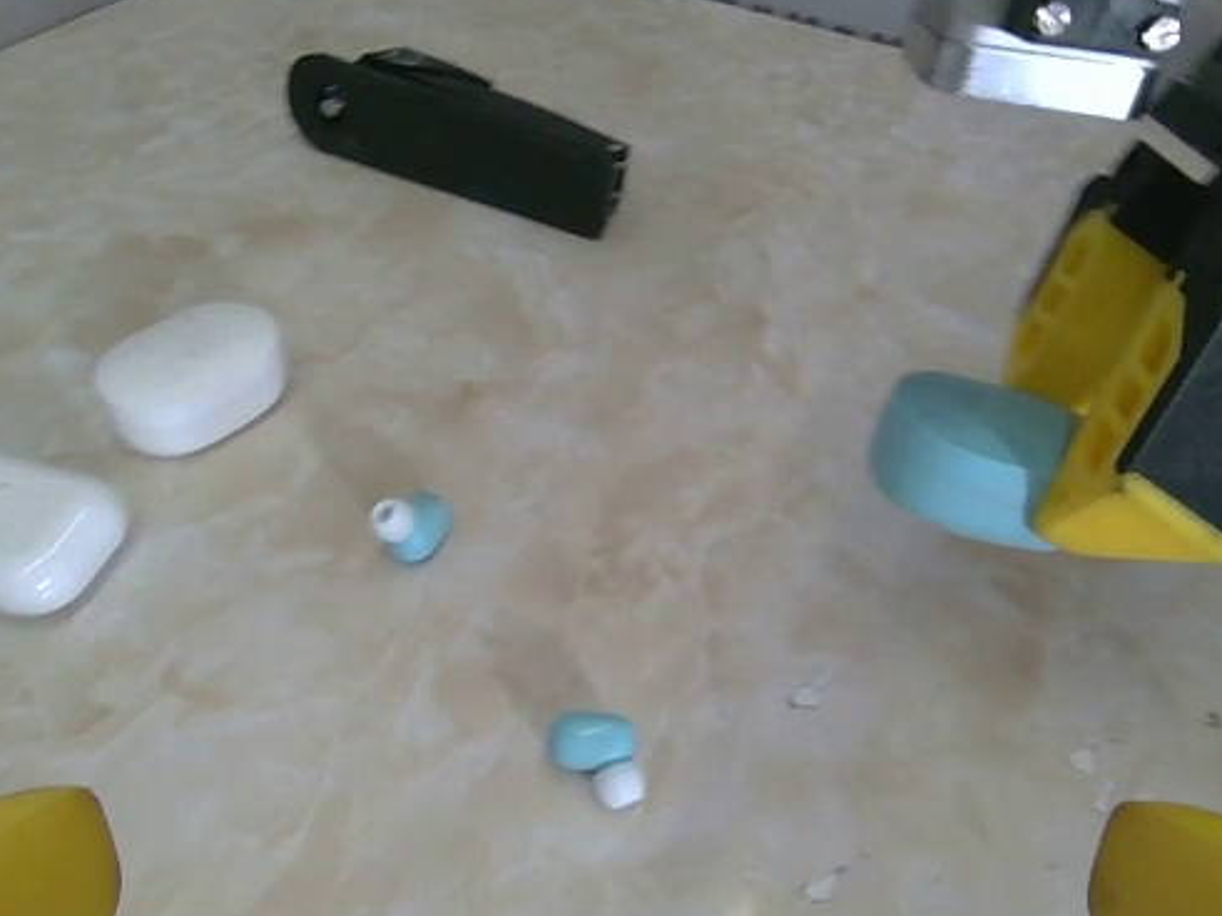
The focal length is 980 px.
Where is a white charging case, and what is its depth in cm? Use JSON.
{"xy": [200, 372], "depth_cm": 30.1}
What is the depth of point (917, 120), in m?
0.50
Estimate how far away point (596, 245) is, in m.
0.40
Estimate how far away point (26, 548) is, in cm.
25.6
